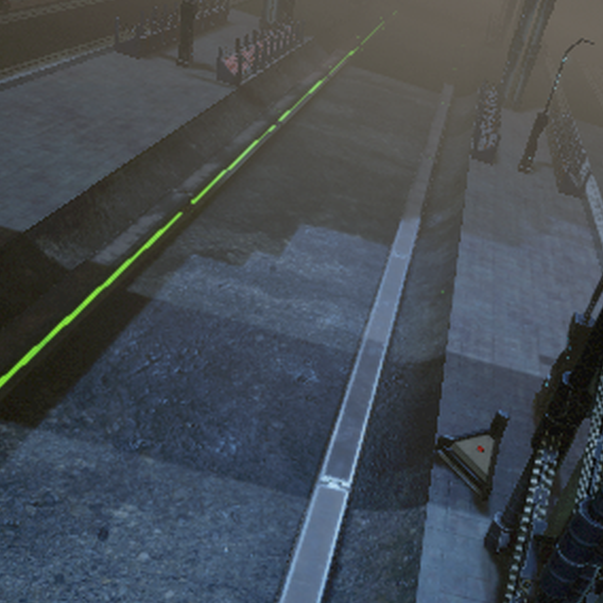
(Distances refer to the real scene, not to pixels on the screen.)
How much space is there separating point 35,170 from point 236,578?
1313cm

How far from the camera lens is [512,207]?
25.2 m

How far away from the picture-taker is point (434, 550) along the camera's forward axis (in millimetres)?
10735

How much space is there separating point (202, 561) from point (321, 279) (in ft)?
33.6

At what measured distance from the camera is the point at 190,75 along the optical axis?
30294mm

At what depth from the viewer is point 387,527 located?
39.4 ft

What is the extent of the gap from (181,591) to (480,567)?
4780 mm

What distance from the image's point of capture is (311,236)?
2234 cm

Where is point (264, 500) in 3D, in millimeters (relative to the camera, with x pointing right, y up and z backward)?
(-622, -3714, -12693)

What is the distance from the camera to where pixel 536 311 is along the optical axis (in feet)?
60.7

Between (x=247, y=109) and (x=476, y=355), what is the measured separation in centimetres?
1823

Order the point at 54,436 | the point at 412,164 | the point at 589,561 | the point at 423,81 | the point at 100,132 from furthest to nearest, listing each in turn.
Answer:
the point at 423,81
the point at 412,164
the point at 100,132
the point at 54,436
the point at 589,561

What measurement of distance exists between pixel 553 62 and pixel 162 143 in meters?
44.0

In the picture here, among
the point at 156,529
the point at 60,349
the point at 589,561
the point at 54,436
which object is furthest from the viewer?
the point at 60,349

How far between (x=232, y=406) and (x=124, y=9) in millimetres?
28201

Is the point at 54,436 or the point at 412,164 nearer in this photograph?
the point at 54,436

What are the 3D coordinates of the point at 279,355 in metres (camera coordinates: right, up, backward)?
(-0.42, -1.35, -16.61)

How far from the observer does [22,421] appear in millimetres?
13657

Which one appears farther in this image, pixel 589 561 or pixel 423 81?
pixel 423 81

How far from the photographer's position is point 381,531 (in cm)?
1197

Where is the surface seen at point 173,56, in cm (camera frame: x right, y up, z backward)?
(-505, 1028, -3209)

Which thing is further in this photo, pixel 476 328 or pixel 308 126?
pixel 308 126

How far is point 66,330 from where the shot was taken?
15878mm
